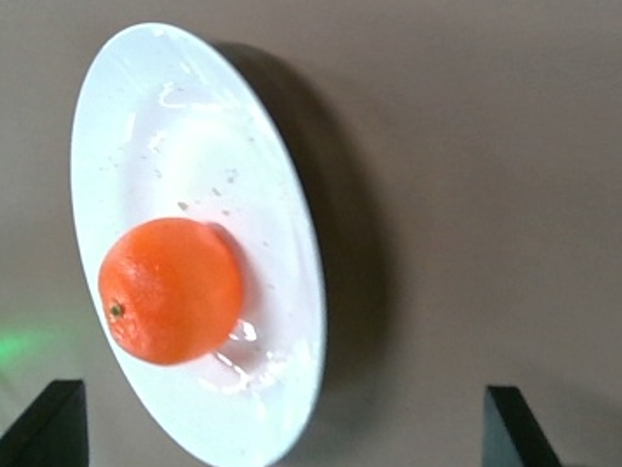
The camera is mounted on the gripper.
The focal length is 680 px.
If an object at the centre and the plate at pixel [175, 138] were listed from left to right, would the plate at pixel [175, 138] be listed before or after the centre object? Before
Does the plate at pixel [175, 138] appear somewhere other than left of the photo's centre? No
